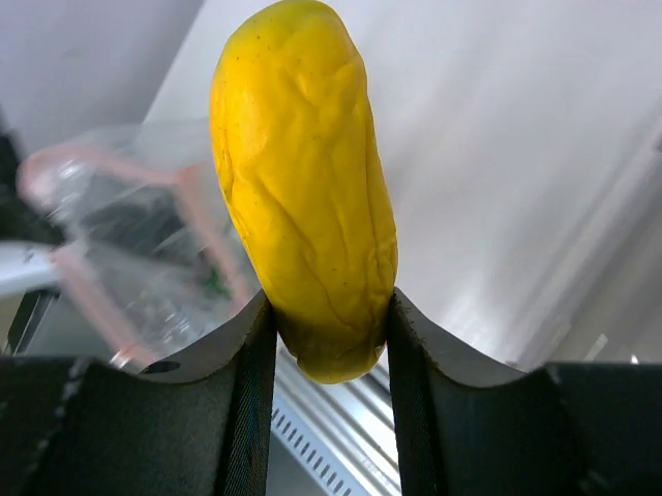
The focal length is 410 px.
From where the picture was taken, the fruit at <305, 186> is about 107 mm away.
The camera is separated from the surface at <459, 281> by 415 mm.
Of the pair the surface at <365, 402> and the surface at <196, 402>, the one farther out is the surface at <365, 402>.
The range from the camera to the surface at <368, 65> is 490 mm.
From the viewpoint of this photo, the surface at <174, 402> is 55 mm away.
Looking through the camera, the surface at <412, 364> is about 102 mm away.
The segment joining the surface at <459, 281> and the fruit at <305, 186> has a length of 340 mm.
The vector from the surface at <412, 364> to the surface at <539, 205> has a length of 340 mm.
